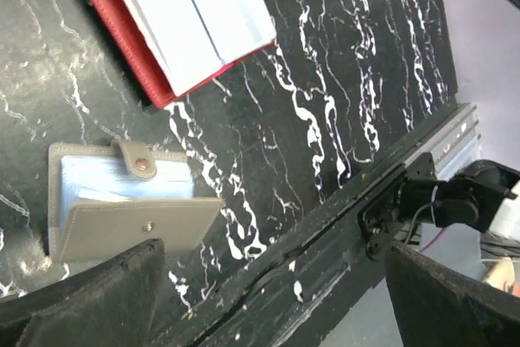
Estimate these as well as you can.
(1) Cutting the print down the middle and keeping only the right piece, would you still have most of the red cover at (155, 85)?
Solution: no
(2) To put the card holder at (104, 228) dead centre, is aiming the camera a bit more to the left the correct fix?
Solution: yes
